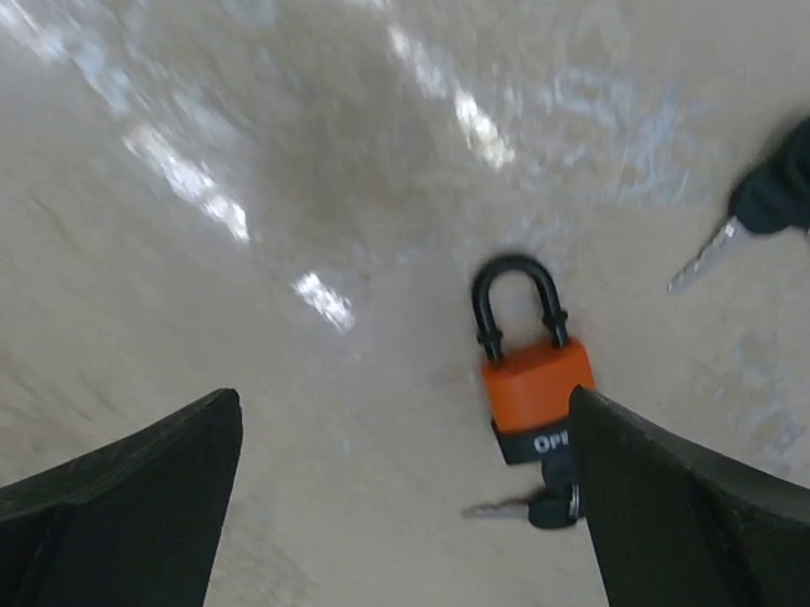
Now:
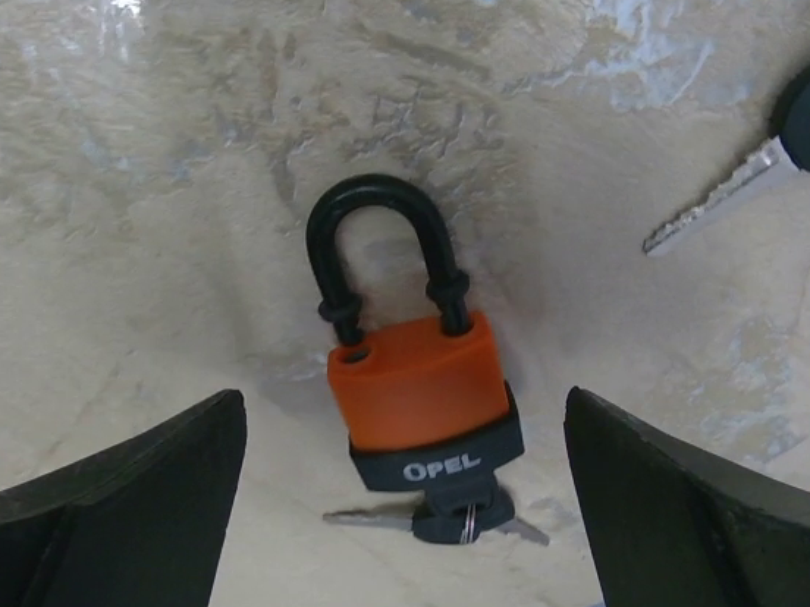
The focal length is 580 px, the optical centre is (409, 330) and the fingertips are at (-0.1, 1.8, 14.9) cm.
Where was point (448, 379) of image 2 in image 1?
[557, 377]
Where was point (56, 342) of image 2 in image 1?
[310, 374]
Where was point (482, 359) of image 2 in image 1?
[577, 364]
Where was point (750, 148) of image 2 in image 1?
[720, 224]
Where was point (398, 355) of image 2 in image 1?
[526, 363]
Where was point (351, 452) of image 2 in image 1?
[496, 434]
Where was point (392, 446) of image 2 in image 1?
[524, 426]
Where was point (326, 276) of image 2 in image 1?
[484, 313]
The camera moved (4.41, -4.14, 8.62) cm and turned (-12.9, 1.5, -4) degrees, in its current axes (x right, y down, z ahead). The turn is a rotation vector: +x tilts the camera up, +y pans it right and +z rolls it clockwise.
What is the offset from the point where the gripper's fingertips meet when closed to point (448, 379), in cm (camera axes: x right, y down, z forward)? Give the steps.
Match in image 1: (557, 377)
Lens distortion: small
Without the rotation = (557, 377) rotated by (12.9, -1.5, 4) degrees = (543, 256)
Parallax in y = 256 - 379 = -123 px
Pixels from centre = 256 - 330 = -74 px
Depth = (focal length × move down - pixels from centre × move ahead) / parallax = (580 × (-4.14) - (-74) × 8.62) / (-123) = (-2401.2 - (-637.88)) / (-123) = -1763.32 / (-123) = 14.3 cm
Right of the camera = (x - centre x) × depth / focal length = (448 - 409) × 14.3 / 580 = 1.0 cm
Down from the camera = (y - centre y) × depth / focal length = (379 - 330) × 14.3 / 580 = 1.2 cm
Offset = (right, down, depth) - fingertips = (1.0, 1.2, 14.3) - (-0.1, 1.8, 14.9) = (1.1, -0.6, -0.6) cm
Would closing now pinch that exact spot? yes
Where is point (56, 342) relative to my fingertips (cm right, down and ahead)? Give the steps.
Match in image 1: (310, 374)
Lens distortion: small
Without the rotation = (310, 374) rotated by (12.9, -1.5, 4) degrees = (295, 235)
Parallax in x = 295 - 56 = 239 px
Pixels from centre = 295 - 409 = -114 px
Depth = (focal length × move right - pixels from centre × move ahead) / parallax = (580 × 4.41 - (-114) × 8.62) / 239 = (2557.8 - (-982.68)) / 239 = 3540.48 / 239 = 14.8 cm
Right of the camera = (x - centre x) × depth / focal length = (56 - 409) × 14.8 / 580 = -9.0 cm
Down from the camera = (y - centre y) × depth / focal length = (342 - 330) × 14.8 / 580 = 0.3 cm
Offset = (right, down, depth) - fingertips = (-9.0, 0.3, 14.8) - (-0.1, 1.8, 14.9) = (-8.9, -1.5, -0.1) cm
Would closing now pinch that exact spot? no
